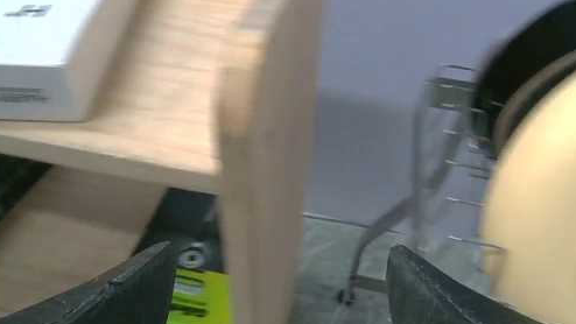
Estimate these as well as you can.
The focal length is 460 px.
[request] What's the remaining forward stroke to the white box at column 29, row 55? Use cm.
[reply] about 9 cm
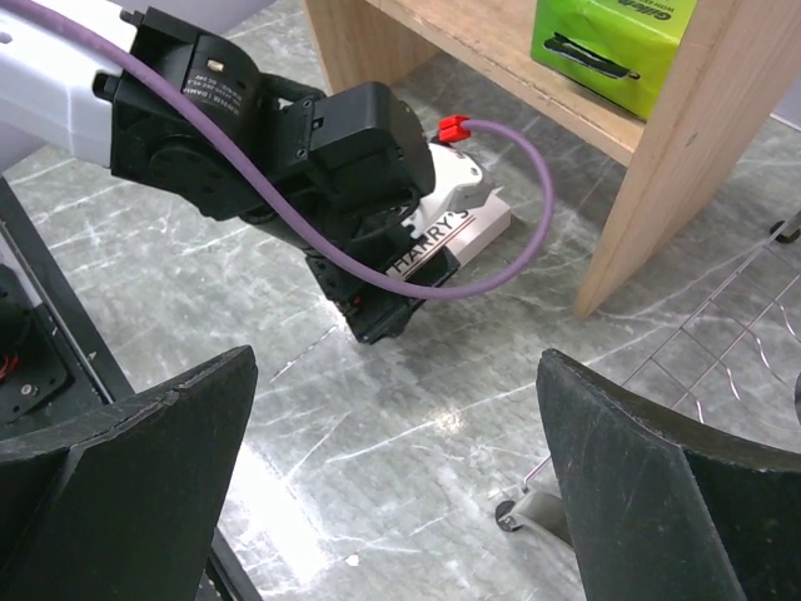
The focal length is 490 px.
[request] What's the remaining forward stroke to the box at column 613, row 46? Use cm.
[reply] about 20 cm
